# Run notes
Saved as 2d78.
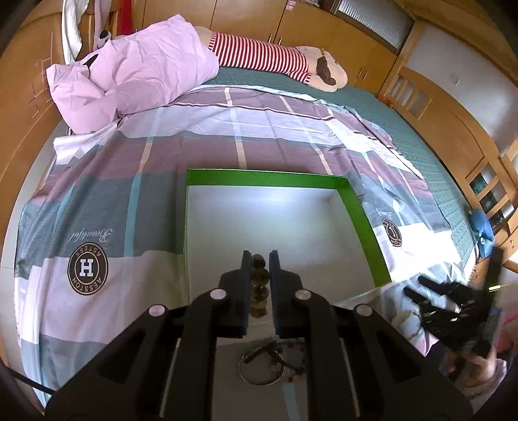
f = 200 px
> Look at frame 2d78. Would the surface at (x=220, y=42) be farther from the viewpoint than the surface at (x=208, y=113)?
Yes
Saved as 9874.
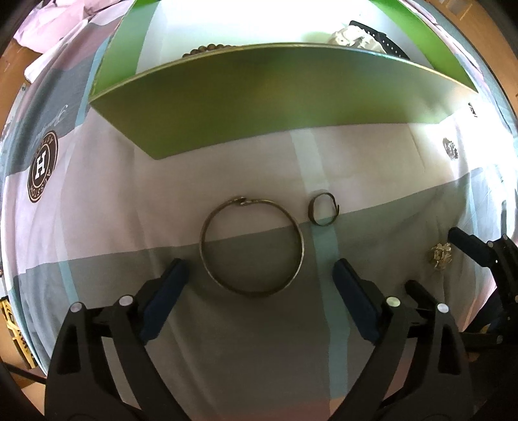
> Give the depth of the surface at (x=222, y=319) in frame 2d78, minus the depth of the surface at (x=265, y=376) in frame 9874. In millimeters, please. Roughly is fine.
-33
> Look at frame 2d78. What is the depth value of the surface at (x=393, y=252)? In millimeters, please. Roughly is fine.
346
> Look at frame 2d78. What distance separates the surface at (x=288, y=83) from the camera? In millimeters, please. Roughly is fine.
793
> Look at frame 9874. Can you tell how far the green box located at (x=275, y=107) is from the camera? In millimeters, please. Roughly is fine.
94
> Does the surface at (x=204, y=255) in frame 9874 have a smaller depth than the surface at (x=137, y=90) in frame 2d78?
Yes
